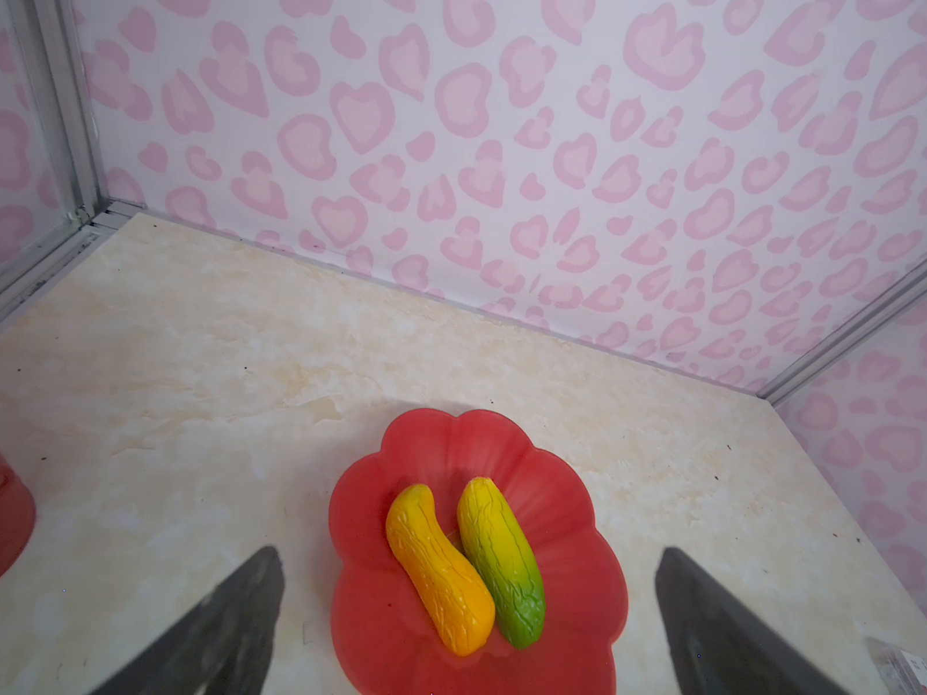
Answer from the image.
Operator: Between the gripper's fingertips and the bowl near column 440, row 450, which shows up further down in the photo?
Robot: The gripper's fingertips
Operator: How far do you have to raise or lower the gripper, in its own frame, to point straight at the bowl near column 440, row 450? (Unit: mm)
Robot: Down 168 millimeters
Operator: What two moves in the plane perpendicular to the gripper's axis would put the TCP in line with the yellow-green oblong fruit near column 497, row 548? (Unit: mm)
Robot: Right 28 millimeters / down 190 millimeters
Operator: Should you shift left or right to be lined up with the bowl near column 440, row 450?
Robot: Left
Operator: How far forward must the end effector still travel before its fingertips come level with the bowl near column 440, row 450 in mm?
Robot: Around 239 millimeters
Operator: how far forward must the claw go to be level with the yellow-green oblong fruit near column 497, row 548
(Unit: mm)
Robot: Around 152 millimeters
